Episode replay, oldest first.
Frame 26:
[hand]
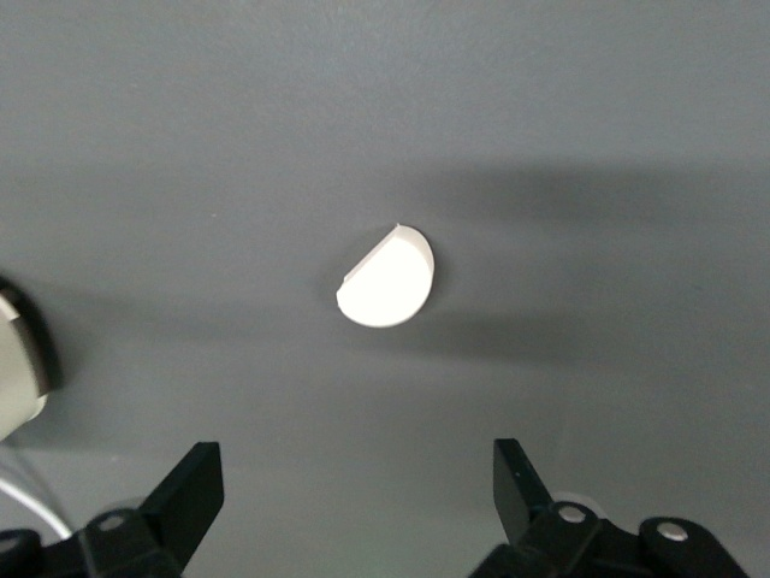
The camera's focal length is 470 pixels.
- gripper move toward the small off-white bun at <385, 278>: Right 0.008 meters, then up 0.062 meters, then forward 0.110 meters.
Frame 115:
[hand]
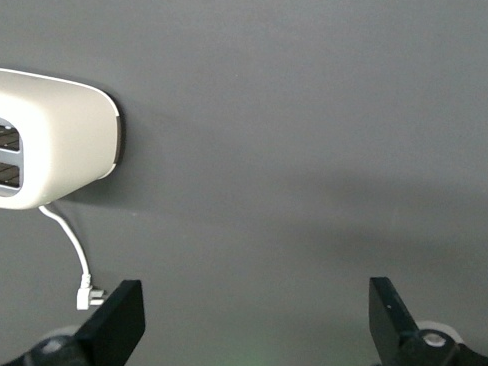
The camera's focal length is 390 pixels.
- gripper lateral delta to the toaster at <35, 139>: Left 0.248 meters.
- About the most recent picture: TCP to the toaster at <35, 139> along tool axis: 0.243 meters.
